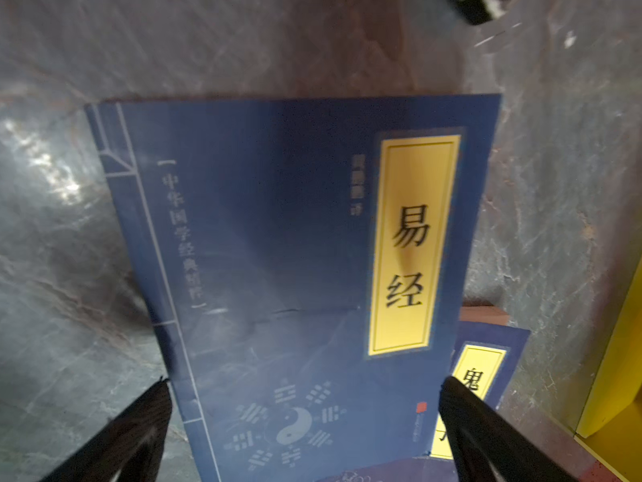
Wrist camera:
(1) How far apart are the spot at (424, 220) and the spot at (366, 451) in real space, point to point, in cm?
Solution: 13.0 cm.
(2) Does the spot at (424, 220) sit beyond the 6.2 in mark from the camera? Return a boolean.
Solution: False
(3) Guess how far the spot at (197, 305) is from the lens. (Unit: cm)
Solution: 9.7 cm.
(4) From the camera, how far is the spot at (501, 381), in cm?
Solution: 19.2 cm.
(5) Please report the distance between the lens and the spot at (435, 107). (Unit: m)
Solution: 0.095 m.
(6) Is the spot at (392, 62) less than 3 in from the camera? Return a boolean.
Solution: False
